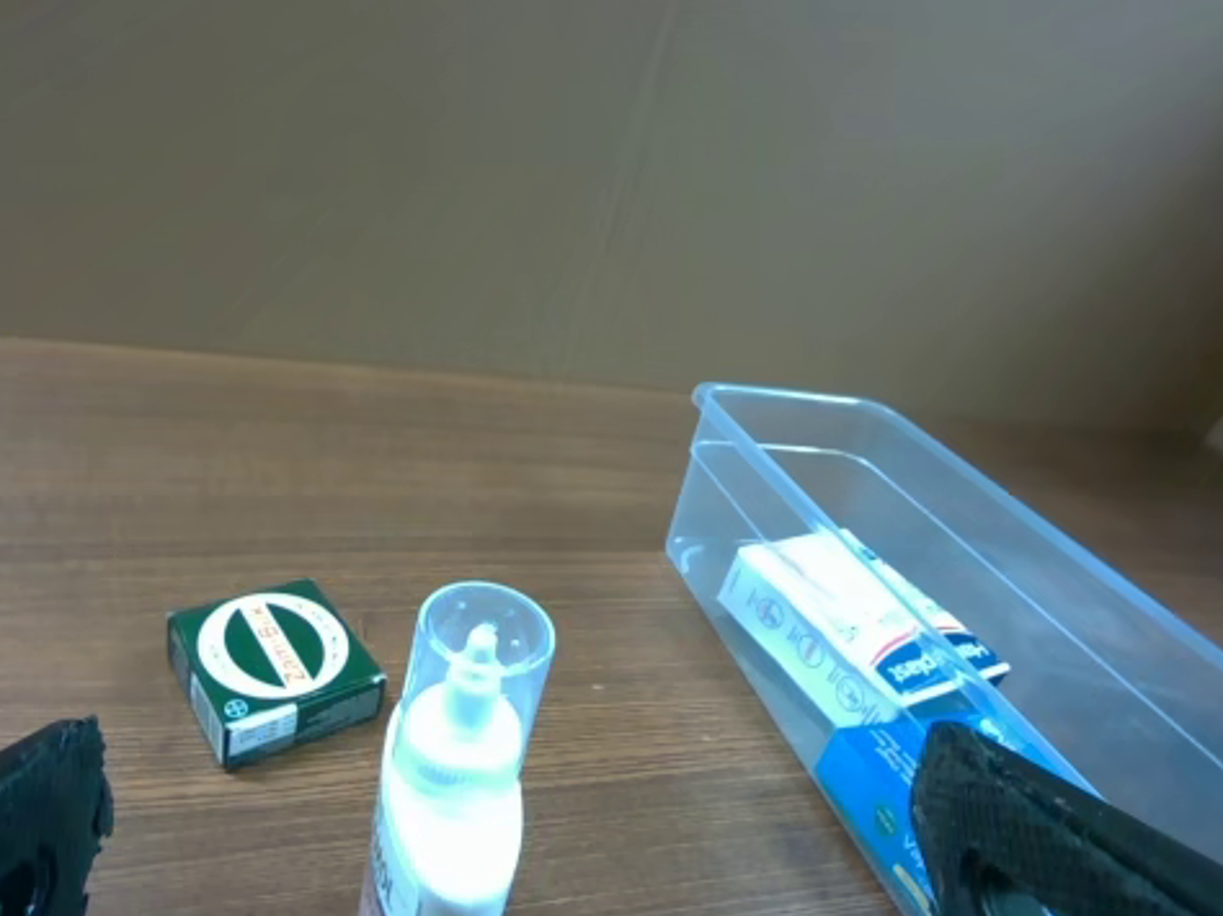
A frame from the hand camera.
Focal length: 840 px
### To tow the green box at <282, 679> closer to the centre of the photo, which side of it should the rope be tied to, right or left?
Right.

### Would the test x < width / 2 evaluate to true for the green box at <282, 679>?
Yes.

